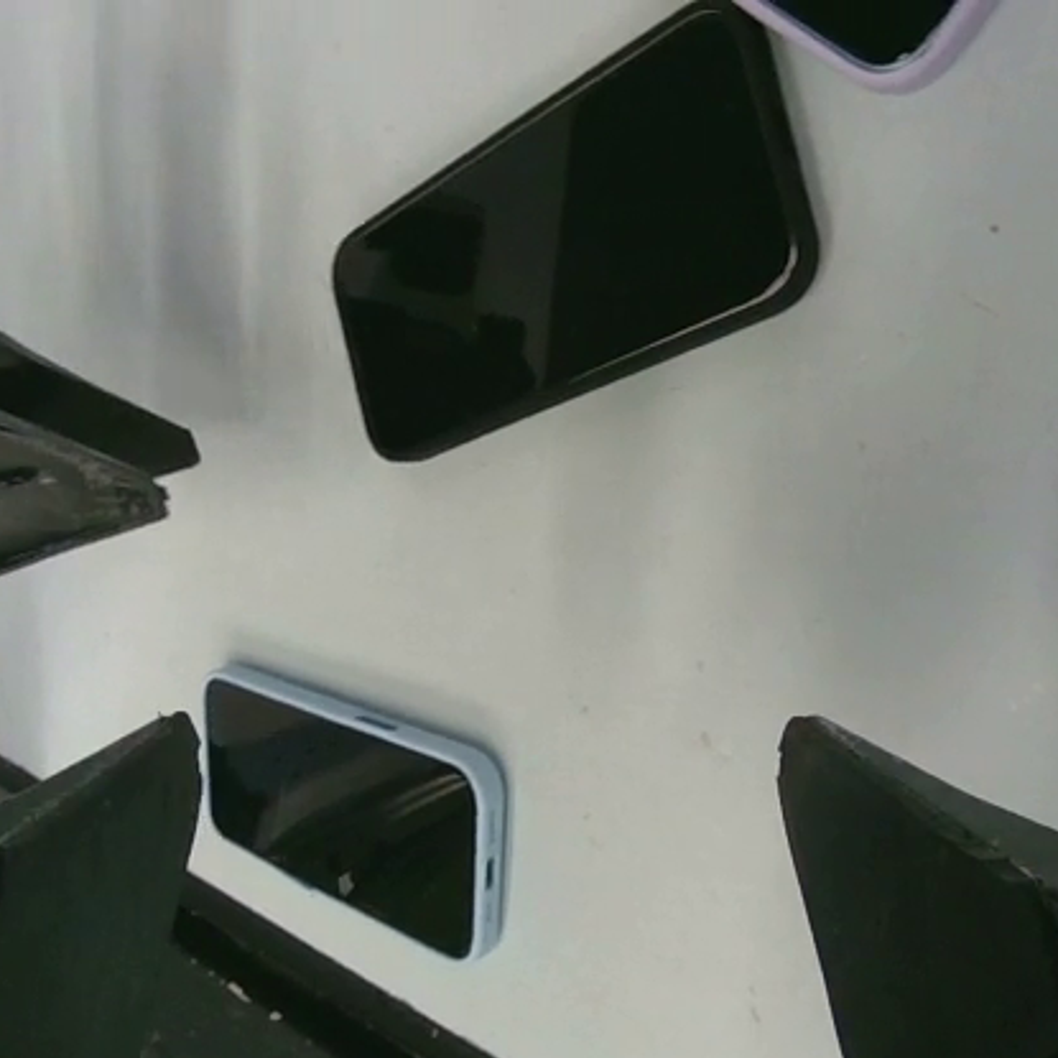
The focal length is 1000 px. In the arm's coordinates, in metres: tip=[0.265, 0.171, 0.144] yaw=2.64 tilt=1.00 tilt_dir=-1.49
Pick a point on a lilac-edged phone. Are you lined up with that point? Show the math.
Lilac-edged phone: at (891, 44)
Going straight down, the gripper lands at: (830, 641)
Offset right in the image ≈ 0.017 m
Offset up in the image ≈ 0.129 m
Image right, in the arm's axes = (cos(yaw), sin(yaw)) = (cos(2.64), sin(2.64)) = (-0.877, 0.481)
Image up, in the arm's axes = (-sin(yaw), cos(yaw)) = (-0.481, -0.877)
Move = offset right × image right + offset up × image up = 0.017 × (-0.877, 0.481) + 0.129 × (-0.481, -0.877) = (-0.077, -0.105) m
Goal = tip + move = (0.265, 0.171) + (-0.077, -0.105) = (0.188, 0.066) m
Distance to move = √((-0.077)² + (-0.105)²) = 0.130 m
Lined up (within 0.02 m)? 0.130 ≥ 0.02, so no
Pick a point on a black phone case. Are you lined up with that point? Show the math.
Black phone case: at (750, 36)
Going straight down, the gripper lands at: (830, 641)
Offset right in the image ≈ -0.016 m
Offset up in the image ≈ 0.141 m
Image right, in the arm's axes = (cos(yaw), sin(yaw)) = (cos(2.64), sin(2.64)) = (-0.877, 0.481)
Image up, in the arm's axes = (-sin(yaw), cos(yaw)) = (-0.481, -0.877)
Move = offset right × image right + offset up × image up = -0.016 × (-0.877, 0.481) + 0.141 × (-0.481, -0.877) = (-0.054, -0.131) m
Goal = tip + move = (0.265, 0.171) + (-0.054, -0.131) = (0.211, 0.040) m
Distance to move = √((-0.054)² + (-0.131)²) = 0.142 m
Lined up (within 0.02 m)? 0.142 ≥ 0.02, so no
